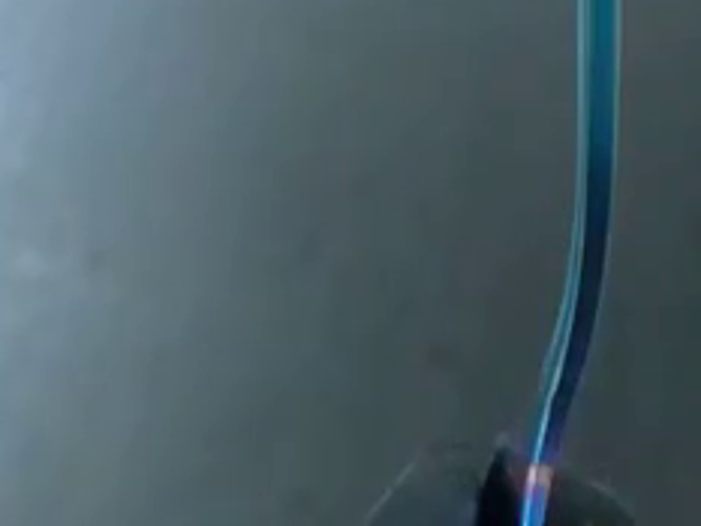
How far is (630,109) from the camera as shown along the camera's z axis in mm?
213

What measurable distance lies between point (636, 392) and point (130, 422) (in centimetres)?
11.0

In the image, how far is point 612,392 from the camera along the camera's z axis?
0.191m

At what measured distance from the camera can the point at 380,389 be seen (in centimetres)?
20.5

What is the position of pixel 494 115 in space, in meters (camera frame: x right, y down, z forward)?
(0.033, -0.033, 0.222)

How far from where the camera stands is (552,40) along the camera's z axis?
225 mm

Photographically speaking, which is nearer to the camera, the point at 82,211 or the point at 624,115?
the point at 624,115

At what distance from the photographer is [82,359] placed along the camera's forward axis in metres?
0.228

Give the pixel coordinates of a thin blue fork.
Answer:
[600,127]

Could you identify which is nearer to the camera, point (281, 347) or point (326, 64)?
point (281, 347)

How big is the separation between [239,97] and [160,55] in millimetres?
27

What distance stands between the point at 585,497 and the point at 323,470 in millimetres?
121

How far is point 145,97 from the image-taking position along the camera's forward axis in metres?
0.251

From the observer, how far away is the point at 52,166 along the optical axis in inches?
9.88

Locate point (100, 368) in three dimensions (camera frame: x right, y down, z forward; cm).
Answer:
(-5.7, 2.4, 22.5)

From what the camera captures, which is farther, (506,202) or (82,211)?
(82,211)

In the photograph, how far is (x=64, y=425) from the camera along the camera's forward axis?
0.223 meters
